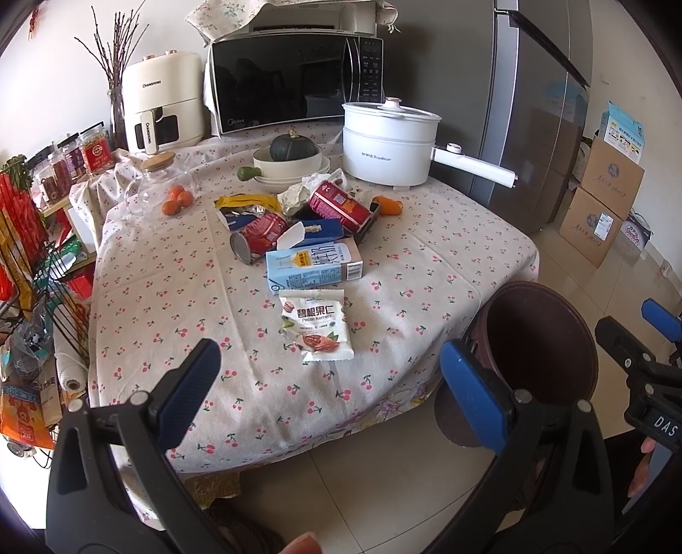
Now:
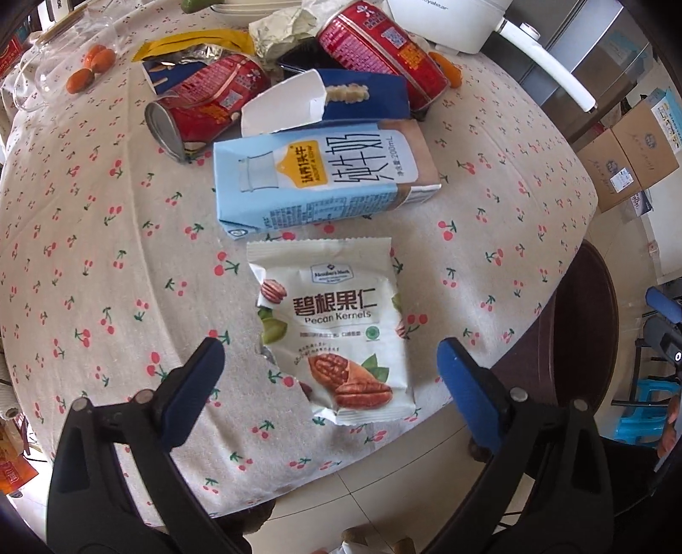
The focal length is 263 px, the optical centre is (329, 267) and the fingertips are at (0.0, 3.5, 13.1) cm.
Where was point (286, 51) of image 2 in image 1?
[296, 211]
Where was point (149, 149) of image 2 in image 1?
[229, 257]
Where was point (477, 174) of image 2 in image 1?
[399, 259]
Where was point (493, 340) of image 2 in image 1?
[408, 332]
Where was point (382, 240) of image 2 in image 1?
[339, 291]
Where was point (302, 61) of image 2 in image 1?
[302, 216]
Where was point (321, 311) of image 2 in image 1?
[309, 315]
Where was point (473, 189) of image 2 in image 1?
[395, 266]
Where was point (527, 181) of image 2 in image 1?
[442, 254]
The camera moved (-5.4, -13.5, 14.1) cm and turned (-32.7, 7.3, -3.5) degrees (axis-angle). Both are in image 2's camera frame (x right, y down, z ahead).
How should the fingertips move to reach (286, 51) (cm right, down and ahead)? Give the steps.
Match in image 1: (296, 211)
Lens distortion: too large to triangulate
Depth ≈ 14.7 cm
Right of the camera ≈ -3.3 cm
Down from the camera ≈ -16.4 cm
From the fingertips = (right, down, depth) - fingertips = (-3.3, -16.4, 14.7) - (0.0, 3.5, 13.1) = (-3.3, -19.9, 1.6) cm
Is that point where the fingertips would close? no
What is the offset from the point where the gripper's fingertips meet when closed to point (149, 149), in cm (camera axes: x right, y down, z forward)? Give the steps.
Match in image 1: (229, 257)
Lens distortion: too large to triangulate
Depth ≈ 15.1 cm
Right of the camera ≈ -13.8 cm
Down from the camera ≈ -9.0 cm
From the fingertips = (right, down, depth) - fingertips = (-13.8, -9.0, 15.1) - (0.0, 3.5, 13.1) = (-13.8, -12.5, 2.0) cm
Is that point where the fingertips would close? no
